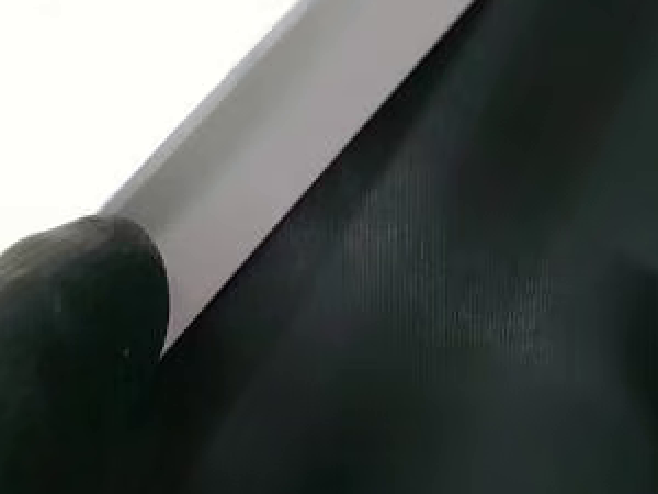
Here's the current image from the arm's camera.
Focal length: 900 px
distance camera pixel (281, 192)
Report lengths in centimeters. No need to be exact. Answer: Pixel (281, 192) lies at roughly 12 centimeters from the camera.
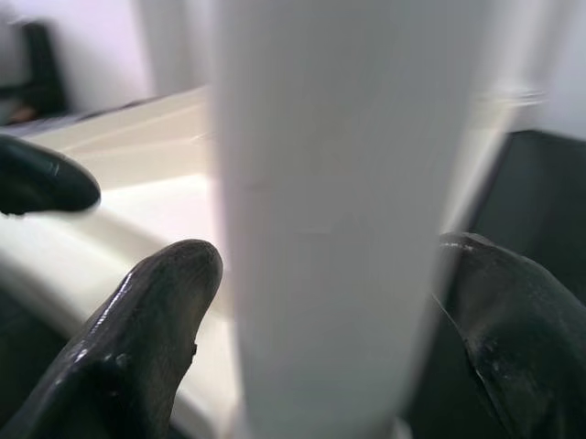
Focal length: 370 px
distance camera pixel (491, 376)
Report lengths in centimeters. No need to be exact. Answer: Pixel (491, 376) lies at roughly 7 centimeters from the camera.
